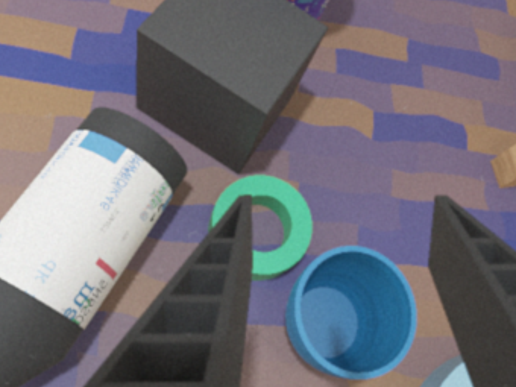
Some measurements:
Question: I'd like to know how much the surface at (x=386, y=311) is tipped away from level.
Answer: 80°

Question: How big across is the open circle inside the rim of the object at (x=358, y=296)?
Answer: 5.5 centimetres

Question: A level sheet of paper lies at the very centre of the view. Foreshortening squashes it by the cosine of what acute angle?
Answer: 22°

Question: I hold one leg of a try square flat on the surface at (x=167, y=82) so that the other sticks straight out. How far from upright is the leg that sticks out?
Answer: 90°

